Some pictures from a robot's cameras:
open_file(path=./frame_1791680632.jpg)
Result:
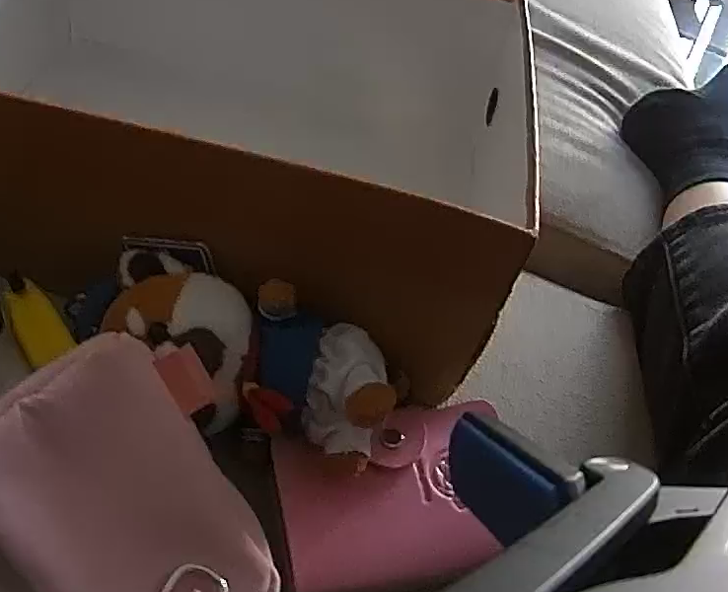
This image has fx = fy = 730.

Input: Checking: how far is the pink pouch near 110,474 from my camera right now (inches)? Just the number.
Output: 9.0
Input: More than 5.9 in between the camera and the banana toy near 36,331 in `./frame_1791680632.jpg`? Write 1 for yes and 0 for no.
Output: 1
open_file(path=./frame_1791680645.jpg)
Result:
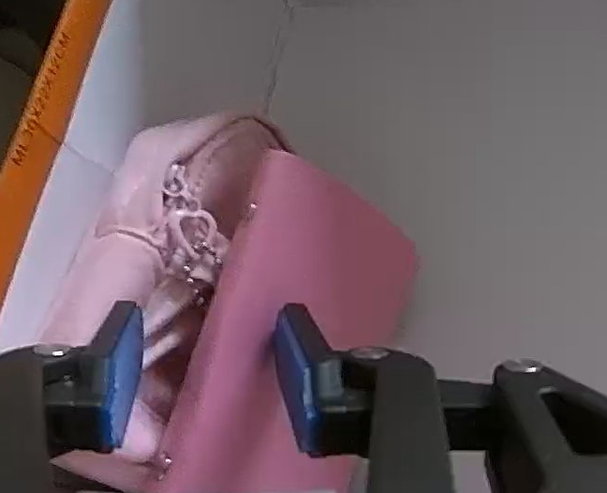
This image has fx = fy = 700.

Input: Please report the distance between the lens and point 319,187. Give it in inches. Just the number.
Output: 7.7
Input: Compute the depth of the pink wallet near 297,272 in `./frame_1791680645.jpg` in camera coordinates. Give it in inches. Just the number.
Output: 7.4
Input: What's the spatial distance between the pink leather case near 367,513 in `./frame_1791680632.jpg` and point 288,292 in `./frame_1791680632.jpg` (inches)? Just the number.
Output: 3.7
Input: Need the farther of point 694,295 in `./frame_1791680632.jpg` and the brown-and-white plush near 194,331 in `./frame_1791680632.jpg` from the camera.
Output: point 694,295 in `./frame_1791680632.jpg`
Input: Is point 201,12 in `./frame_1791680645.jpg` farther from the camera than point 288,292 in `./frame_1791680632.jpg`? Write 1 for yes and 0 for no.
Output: 0
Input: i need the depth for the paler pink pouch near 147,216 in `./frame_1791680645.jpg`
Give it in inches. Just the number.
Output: 7.3
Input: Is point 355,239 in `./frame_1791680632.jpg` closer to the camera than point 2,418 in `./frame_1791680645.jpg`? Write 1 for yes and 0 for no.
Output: 0
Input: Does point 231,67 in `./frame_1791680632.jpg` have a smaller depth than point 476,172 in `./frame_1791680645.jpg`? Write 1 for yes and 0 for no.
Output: 0
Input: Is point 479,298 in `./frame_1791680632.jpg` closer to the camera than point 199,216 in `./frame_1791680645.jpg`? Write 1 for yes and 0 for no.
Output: 0
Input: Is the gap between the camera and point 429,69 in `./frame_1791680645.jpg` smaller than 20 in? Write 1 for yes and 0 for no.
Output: 1
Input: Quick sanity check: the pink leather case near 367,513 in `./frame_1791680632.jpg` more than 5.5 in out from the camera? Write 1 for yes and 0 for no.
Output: 1
